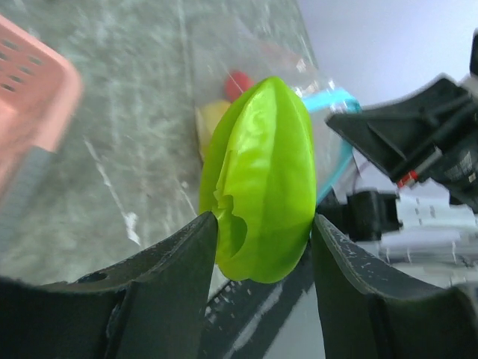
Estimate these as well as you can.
How much farther forward along the tool axis is the red fruit than the fingertips? No need to be exact. Don't use digits. thirty centimetres
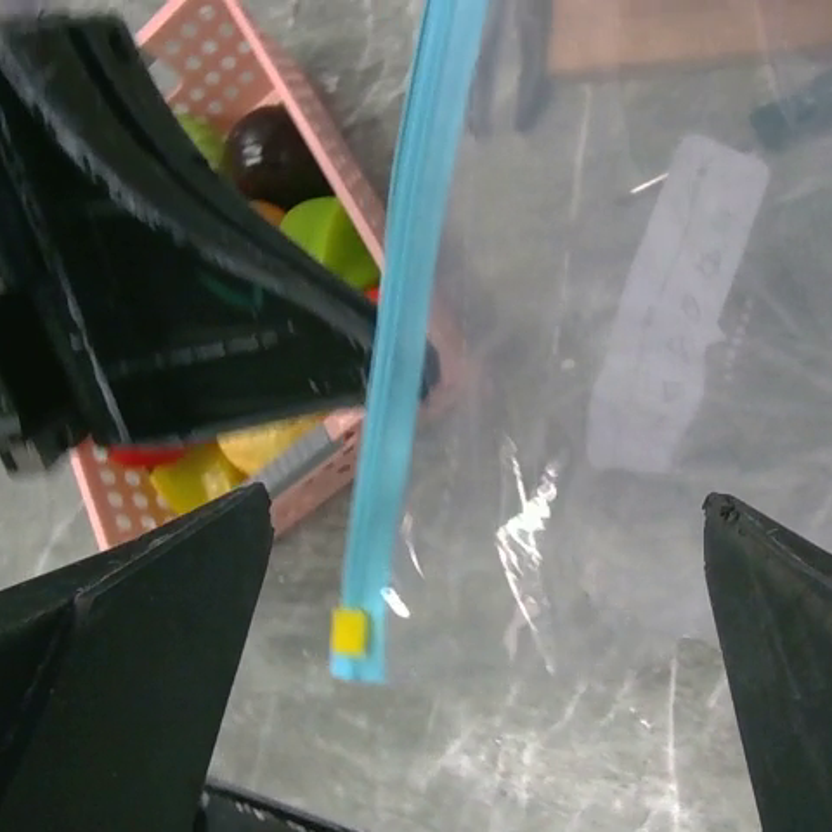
How much farther forward along the tool axis is the teal zipper than the fingertips? No need to be exact. Don't use digits. ten centimetres
